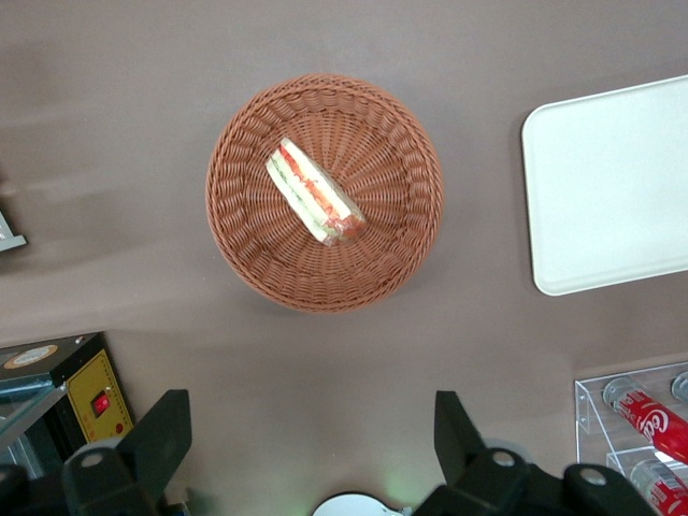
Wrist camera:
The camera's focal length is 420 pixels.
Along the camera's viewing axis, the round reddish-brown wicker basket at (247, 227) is 0.560 meters out.
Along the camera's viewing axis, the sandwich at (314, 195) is 0.464 meters out.
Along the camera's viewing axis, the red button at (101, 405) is 0.584 meters out.
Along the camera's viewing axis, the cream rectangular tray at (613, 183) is 0.569 meters out.
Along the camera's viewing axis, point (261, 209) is 0.559 meters out.
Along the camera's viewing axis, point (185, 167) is 0.552 meters out.
